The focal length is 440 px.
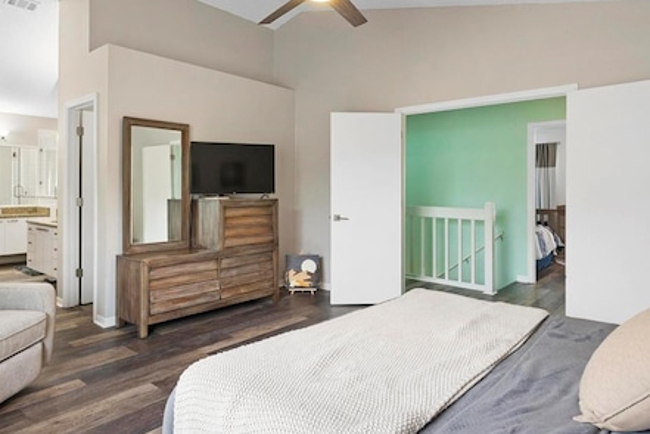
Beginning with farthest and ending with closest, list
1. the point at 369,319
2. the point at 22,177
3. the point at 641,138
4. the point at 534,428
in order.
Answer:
the point at 22,177 > the point at 641,138 > the point at 369,319 > the point at 534,428

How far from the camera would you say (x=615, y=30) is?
3.59 m

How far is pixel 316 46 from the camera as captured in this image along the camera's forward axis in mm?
5268

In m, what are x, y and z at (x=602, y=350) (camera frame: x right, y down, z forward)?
(0.79, 0.38, 1.38)

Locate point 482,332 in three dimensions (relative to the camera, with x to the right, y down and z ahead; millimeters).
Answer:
(640, 473, 1904)

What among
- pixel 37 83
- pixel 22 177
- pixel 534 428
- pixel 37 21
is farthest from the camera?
pixel 22 177

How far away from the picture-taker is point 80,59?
12.8ft

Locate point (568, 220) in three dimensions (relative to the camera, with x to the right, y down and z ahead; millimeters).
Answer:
(1929, 20, 3730)

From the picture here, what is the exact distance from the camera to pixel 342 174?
471 centimetres

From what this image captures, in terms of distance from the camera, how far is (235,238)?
424 cm

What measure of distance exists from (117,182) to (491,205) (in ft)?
12.9

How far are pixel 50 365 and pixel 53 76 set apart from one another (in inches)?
178

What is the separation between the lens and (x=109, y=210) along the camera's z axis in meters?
3.69

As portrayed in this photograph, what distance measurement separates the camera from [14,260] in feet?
20.7

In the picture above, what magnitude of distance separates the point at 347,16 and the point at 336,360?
243cm

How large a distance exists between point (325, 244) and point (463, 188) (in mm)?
2058

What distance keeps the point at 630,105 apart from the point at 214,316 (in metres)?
3.79

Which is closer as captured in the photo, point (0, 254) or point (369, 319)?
point (369, 319)

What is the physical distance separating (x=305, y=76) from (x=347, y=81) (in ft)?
2.05

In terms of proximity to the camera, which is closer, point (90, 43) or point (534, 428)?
point (534, 428)

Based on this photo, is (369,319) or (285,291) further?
(285,291)

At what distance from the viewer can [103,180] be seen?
3.71m

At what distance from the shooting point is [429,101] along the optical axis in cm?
456
